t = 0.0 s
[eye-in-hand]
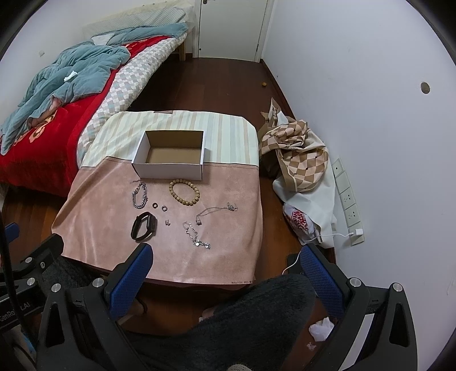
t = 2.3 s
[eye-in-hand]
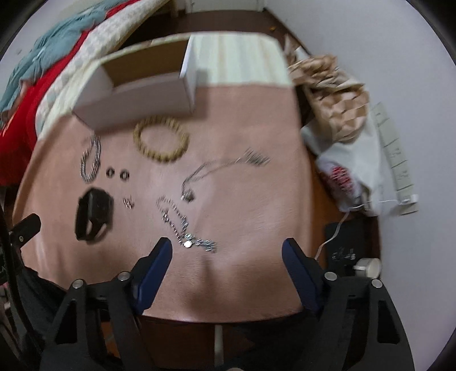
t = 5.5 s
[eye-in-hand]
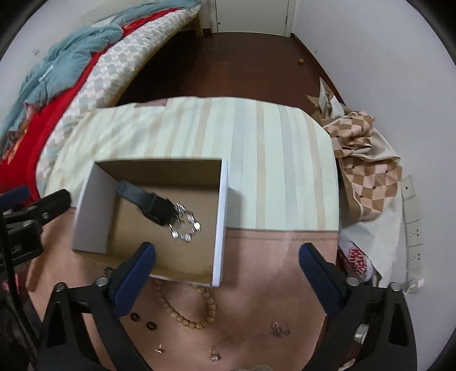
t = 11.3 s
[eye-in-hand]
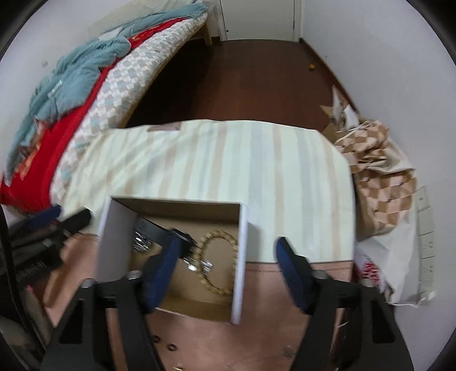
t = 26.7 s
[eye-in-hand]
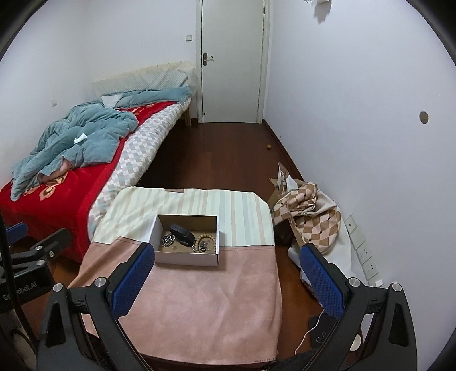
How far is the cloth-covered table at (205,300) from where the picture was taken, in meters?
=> ~0.366 m
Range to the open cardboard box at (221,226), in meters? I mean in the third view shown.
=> ~0.147 m
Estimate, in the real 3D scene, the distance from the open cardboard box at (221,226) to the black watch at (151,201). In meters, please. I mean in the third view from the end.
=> ~0.090 m
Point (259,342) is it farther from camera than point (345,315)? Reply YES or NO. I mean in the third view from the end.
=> YES
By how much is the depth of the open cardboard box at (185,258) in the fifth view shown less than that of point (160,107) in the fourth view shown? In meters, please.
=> 0.632 m
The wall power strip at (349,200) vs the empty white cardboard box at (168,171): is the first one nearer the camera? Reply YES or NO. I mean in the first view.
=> NO
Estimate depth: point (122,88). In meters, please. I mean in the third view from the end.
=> ~0.449 m
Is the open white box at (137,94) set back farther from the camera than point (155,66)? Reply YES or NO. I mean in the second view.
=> NO
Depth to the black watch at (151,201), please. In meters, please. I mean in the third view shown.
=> ~0.184 m
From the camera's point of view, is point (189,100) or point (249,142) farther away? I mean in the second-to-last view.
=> Point (189,100)
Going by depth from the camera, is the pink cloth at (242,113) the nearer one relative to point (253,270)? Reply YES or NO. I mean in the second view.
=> NO
